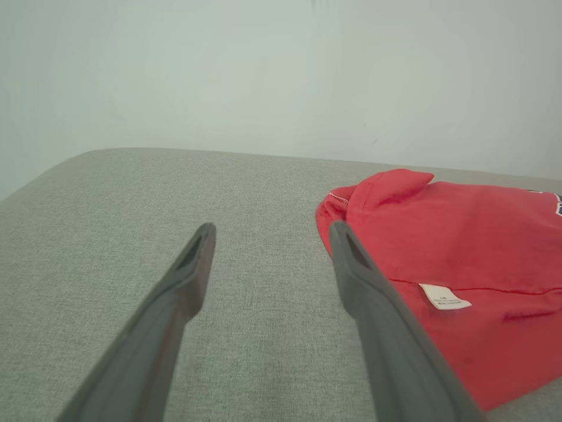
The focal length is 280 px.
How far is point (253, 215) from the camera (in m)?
0.307
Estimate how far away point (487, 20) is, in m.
0.529
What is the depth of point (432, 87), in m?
0.593
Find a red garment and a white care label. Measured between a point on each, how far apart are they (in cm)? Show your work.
Red garment: pixel (530, 254), depth ≈ 25.3 cm
White care label: pixel (439, 293), depth ≈ 22.2 cm
Difference across the image ≈ 10.9 cm
Depth difference = 25.3 − 22.2 = 3.1 cm
Distance = √(difference across the image² + depth difference²) = √(10.9² + 3.1²) = 11.3 cm
